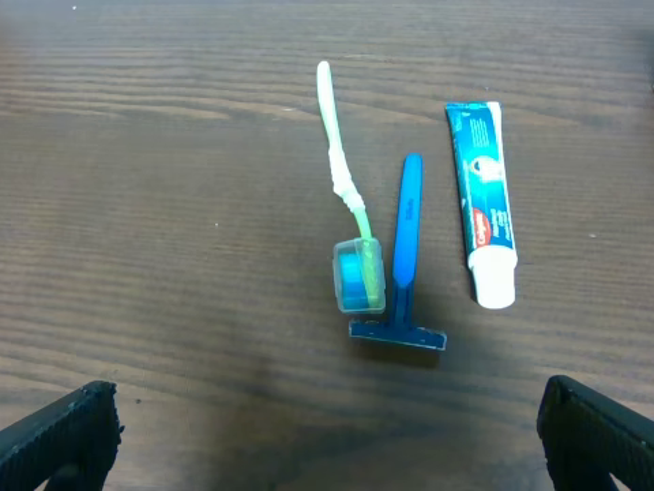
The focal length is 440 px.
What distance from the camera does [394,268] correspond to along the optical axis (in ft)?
0.70

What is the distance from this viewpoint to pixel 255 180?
0.849ft

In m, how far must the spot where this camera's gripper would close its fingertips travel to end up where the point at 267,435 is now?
0.10

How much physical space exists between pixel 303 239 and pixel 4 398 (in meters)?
0.16

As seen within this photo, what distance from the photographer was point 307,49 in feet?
1.07

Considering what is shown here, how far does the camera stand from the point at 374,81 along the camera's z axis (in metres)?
0.30

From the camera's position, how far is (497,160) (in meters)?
0.23

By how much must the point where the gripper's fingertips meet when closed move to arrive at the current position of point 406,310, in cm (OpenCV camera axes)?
(3.9, -0.5, 10.7)

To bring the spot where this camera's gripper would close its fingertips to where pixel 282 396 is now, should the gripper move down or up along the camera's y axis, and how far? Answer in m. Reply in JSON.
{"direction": "down", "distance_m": 0.031}

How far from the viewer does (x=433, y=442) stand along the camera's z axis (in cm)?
17.9

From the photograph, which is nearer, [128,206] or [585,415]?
[585,415]

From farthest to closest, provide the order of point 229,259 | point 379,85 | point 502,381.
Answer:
1. point 379,85
2. point 229,259
3. point 502,381

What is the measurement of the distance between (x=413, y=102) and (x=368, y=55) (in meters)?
0.06

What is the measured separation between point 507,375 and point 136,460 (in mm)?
160

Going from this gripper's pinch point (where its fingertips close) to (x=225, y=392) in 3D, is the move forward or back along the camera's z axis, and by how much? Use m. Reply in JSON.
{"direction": "forward", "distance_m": 0.098}

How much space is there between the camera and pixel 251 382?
0.20 metres

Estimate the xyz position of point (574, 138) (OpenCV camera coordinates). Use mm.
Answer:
(148, -64, 266)

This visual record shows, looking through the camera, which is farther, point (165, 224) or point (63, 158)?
point (63, 158)

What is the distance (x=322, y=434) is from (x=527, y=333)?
0.10m

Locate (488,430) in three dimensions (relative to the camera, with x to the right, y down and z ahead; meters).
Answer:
(0.066, 0.075, 0.180)

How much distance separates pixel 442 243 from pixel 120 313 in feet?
0.54

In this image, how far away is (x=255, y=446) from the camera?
0.18m

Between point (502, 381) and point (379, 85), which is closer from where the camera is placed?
point (502, 381)

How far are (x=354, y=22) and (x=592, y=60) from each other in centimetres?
17.2

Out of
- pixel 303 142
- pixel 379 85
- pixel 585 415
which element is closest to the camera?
pixel 585 415

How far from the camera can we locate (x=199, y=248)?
9.23 inches

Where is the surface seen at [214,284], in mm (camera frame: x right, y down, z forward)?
(-57, 20, 222)
